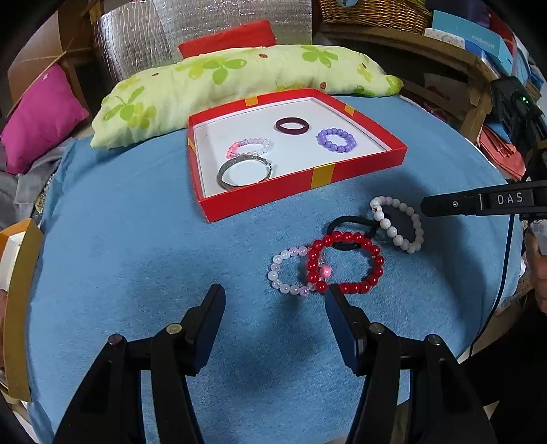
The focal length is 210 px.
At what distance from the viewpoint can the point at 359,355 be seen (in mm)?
65

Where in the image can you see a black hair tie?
(348,227)

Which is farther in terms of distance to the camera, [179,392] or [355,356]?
[355,356]

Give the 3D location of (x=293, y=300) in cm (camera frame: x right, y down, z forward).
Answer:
(1.6, 5.2, 15.9)

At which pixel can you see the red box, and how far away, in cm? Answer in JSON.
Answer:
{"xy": [308, 182], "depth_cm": 21.1}

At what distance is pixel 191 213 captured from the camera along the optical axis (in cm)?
21.8

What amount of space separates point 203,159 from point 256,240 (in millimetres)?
163

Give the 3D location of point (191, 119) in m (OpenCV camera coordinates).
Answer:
(-0.156, -0.222, 0.336)

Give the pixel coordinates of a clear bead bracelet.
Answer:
(287, 272)

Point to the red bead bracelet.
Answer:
[345,261]

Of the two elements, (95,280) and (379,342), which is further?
(95,280)

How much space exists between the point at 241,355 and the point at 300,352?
0.044 meters

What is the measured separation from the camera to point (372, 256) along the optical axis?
6.63 inches

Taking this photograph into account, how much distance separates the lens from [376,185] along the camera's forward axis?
0.221 meters

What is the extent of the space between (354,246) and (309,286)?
0.181ft

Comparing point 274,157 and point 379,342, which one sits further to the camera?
point 274,157

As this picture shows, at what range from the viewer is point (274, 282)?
0.164 meters

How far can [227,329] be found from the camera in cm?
14.9

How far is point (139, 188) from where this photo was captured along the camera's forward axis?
0.261 m

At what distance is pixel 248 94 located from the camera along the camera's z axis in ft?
1.191

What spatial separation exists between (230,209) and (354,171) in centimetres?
14.4
